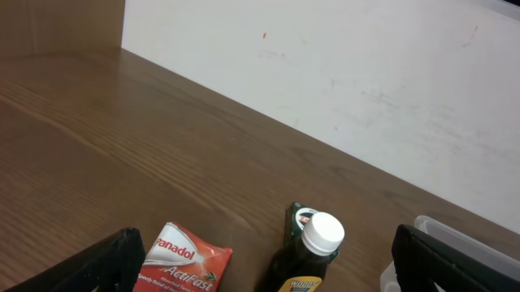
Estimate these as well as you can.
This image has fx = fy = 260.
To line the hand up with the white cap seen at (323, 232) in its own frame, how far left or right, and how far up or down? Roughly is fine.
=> right: 5 cm / down: 8 cm
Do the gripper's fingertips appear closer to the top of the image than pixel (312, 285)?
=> yes
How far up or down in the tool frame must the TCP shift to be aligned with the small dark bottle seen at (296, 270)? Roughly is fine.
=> down: 11 cm
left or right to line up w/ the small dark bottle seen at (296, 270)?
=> right
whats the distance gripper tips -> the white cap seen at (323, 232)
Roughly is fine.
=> approx. 12 cm
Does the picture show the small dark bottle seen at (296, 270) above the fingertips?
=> no
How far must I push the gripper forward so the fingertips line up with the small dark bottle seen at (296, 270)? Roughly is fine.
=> approx. 8 cm
